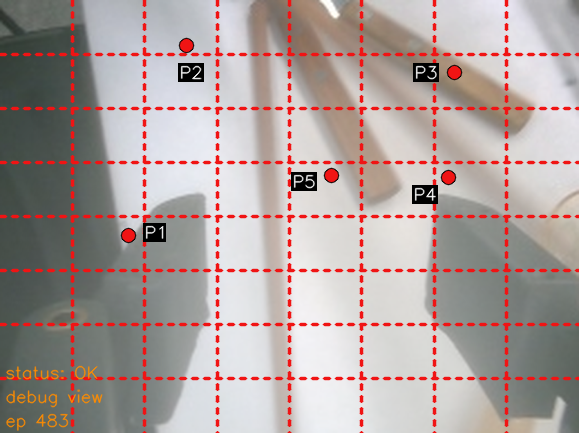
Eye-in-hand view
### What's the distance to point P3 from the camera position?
about 21.9 cm

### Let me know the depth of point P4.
about 21.7 cm

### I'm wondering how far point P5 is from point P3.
about 7.4 cm

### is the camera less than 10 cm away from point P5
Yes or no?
no

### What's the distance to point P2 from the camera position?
about 22.7 cm

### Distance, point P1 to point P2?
about 9.5 cm

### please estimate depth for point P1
about 20.0 cm

